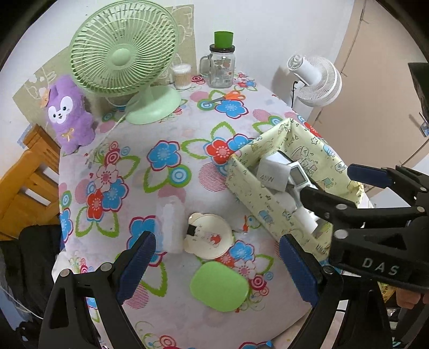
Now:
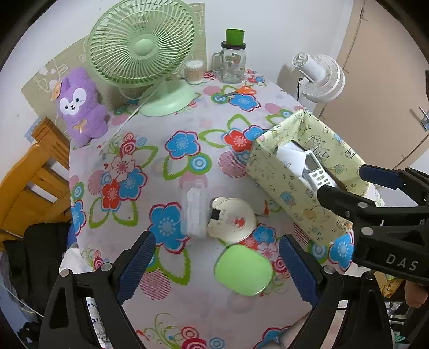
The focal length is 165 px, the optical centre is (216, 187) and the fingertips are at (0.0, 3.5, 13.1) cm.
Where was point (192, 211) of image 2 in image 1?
[169, 225]
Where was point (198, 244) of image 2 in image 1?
[174, 259]
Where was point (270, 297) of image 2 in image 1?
[246, 314]
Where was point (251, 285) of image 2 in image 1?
[226, 302]
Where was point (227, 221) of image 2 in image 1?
[203, 238]
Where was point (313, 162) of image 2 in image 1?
[299, 175]
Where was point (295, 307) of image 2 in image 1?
[273, 324]
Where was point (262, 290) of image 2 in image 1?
[238, 306]
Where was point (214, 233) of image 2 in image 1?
[190, 249]
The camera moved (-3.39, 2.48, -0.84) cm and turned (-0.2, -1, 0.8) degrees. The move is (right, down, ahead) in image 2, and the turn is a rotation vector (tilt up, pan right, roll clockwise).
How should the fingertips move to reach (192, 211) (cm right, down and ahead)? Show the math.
In image 1: (169, 225)
Lens distortion: too large to triangulate
Depth by eye ≈ 25.9 cm
Right of the camera = (x − centre x) × depth ÷ focal length = (192 − 216) × 25.9 ÷ 165 = -3.8 cm
Down from the camera = (y − centre y) × depth ÷ focal length = (211 − 187) × 25.9 ÷ 165 = 3.8 cm
From the fingertips = (right, down, depth) − fingertips = (-3.8, 3.8, 25.9) − (0.0, 3.5, 13.1) = (-3.8, 0.3, 12.8) cm
If I closed now, would that point be between the fingertips? no
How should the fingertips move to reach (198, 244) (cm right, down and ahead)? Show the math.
In image 1: (174, 259)
Lens distortion: too large to triangulate
Depth by eye ≈ 26.2 cm
Right of the camera ≈ -3.0 cm
Down from the camera ≈ 9.5 cm
From the fingertips = (right, down, depth) − fingertips = (-3.0, 9.5, 26.2) − (0.0, 3.5, 13.1) = (-3.0, 6.0, 13.1) cm
If I closed now, would that point be between the fingertips? no
